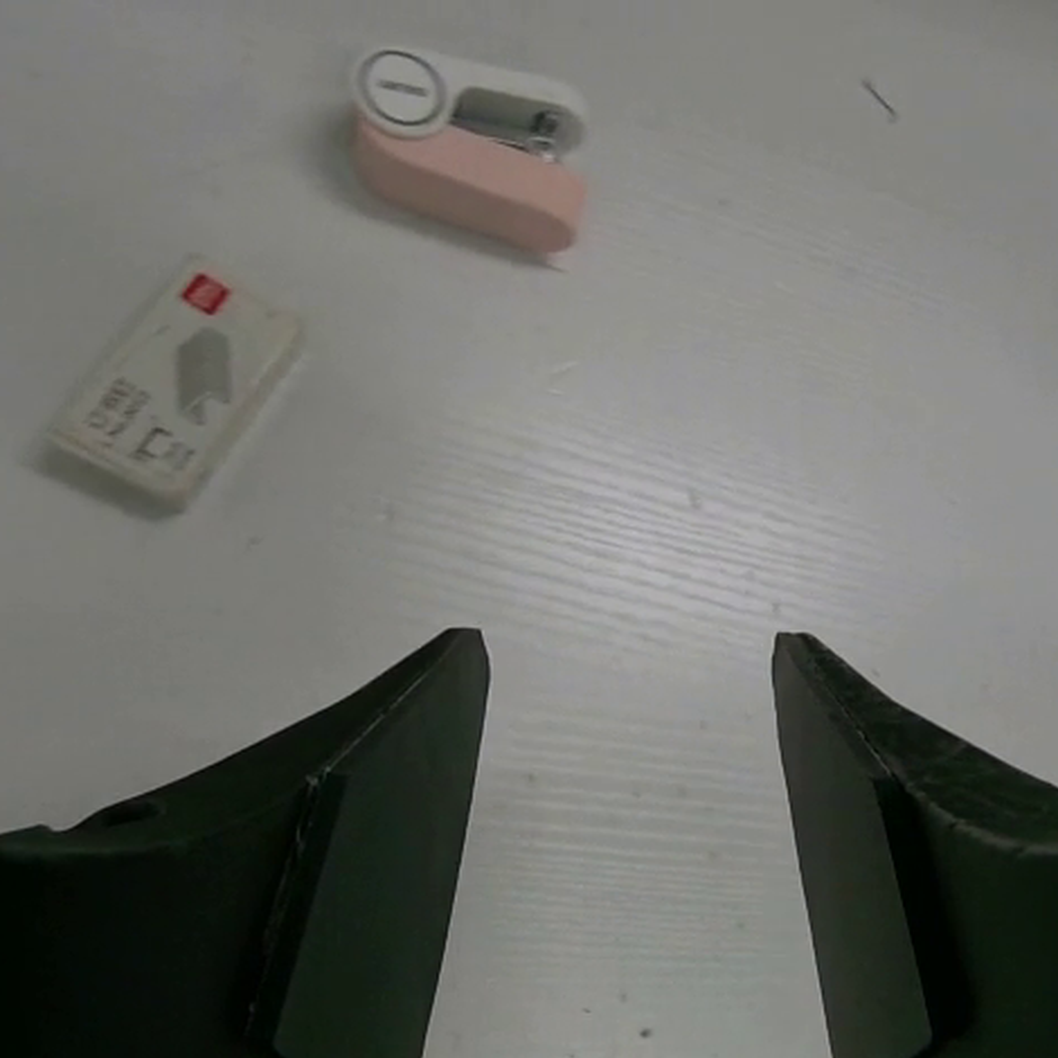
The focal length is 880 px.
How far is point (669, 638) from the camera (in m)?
0.25
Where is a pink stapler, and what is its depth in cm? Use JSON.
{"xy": [462, 140], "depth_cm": 23.1}
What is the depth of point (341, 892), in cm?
8.3
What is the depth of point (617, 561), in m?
0.25
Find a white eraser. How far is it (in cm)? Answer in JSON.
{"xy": [183, 383], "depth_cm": 20.4}
